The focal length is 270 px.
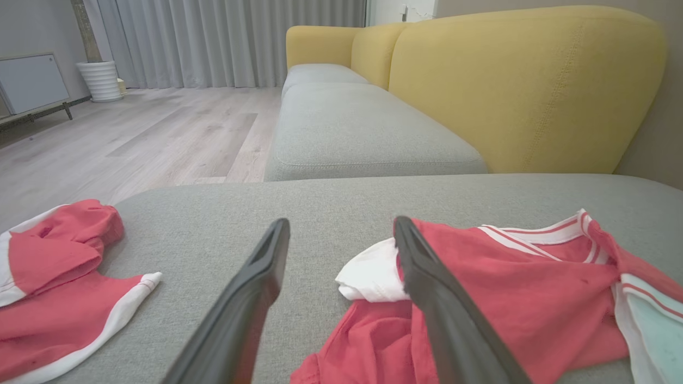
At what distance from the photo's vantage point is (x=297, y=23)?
10.705ft

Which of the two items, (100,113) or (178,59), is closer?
(100,113)

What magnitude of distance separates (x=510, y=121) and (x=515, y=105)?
38 mm

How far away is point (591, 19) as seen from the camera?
51.6 cm

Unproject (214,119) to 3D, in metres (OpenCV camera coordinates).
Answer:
(-1.008, -0.573, 2.119)

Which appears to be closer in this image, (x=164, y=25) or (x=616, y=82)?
(x=616, y=82)

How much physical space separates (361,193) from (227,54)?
12.000 feet

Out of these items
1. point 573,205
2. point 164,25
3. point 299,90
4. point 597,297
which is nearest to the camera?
point 597,297

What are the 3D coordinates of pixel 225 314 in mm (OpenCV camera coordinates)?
(-29, 30, 64)

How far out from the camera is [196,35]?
3.146 m

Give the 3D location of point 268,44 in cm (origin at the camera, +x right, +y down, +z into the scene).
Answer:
(-90.2, -182.2, 332.3)

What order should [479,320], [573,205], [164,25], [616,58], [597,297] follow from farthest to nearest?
[164,25] → [616,58] → [573,205] → [597,297] → [479,320]

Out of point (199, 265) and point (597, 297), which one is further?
point (199, 265)

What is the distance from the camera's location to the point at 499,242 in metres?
0.272

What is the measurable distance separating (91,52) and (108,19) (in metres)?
0.815

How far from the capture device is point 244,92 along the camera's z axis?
3.152 m

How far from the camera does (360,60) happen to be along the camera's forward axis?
7.349ft

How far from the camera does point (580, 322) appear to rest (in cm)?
19.6

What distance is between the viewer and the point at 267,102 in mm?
2721

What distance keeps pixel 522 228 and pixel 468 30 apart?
801 mm

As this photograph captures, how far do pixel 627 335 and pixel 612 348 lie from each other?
1.8 centimetres

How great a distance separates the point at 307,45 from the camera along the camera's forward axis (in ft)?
8.522

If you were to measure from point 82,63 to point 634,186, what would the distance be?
12.597 ft
